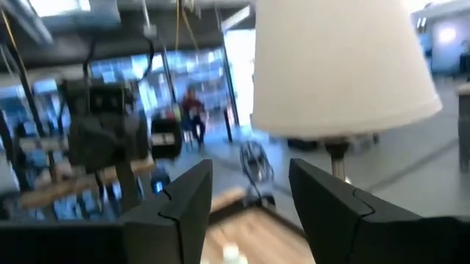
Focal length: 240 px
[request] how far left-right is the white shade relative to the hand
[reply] right by 9.8 centimeters
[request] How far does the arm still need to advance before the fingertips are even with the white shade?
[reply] approx. 16.1 centimeters
